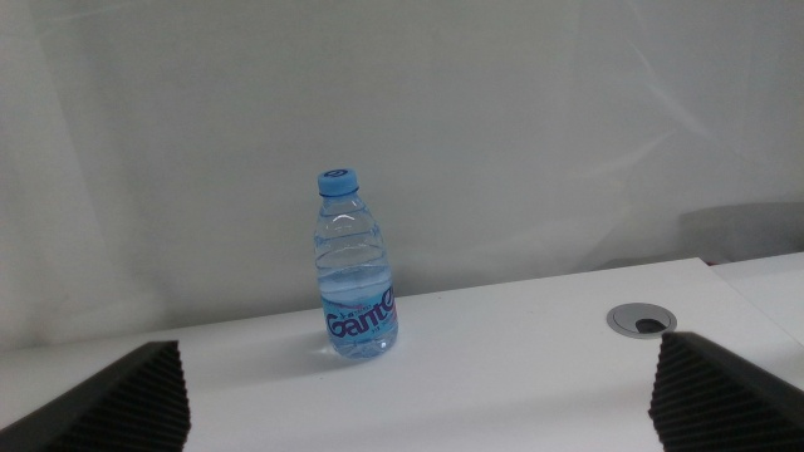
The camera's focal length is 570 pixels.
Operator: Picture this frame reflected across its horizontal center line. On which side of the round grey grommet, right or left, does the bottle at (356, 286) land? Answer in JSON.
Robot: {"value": "left"}
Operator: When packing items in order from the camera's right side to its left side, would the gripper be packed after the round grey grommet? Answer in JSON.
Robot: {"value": "yes"}
